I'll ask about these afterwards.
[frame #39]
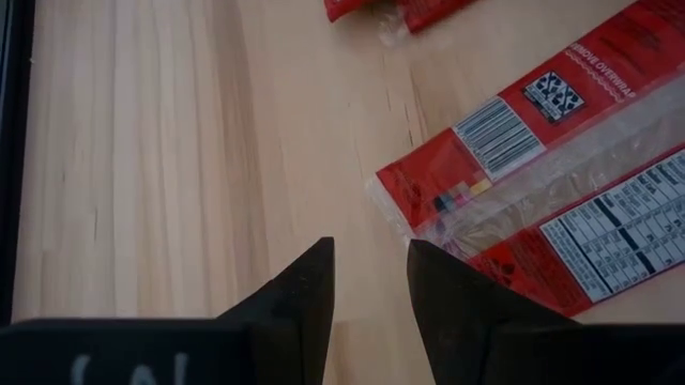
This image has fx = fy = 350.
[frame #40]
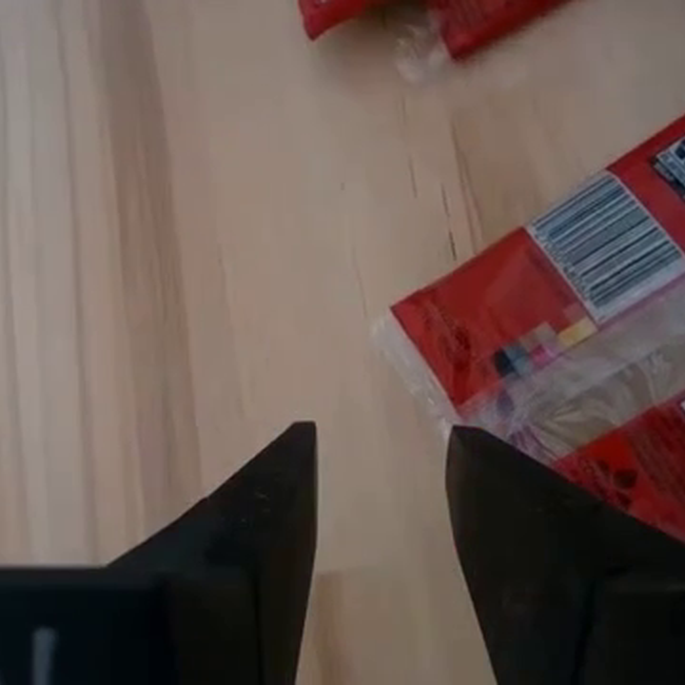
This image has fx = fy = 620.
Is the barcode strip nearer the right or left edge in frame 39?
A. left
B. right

B. right

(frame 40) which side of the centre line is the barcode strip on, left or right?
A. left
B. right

B. right

